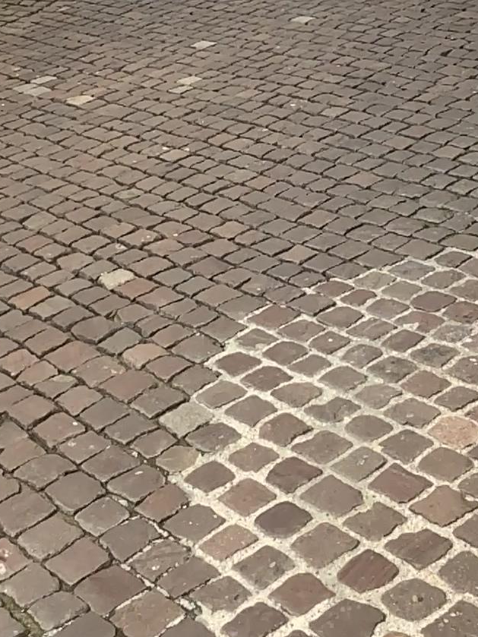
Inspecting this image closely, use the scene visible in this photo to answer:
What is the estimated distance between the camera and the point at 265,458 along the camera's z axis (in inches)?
102

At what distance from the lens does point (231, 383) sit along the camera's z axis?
288 centimetres

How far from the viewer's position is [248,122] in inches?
181

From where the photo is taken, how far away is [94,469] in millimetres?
2628

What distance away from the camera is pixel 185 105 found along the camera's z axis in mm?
4859

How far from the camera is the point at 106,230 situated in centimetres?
381

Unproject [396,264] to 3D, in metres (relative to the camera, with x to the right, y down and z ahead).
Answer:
(0.43, -0.15, 3.36)

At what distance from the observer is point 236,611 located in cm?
218

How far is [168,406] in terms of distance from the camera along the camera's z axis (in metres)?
2.82

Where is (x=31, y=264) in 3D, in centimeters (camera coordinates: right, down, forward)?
(-62, -16, 363)

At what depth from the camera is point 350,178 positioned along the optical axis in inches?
156
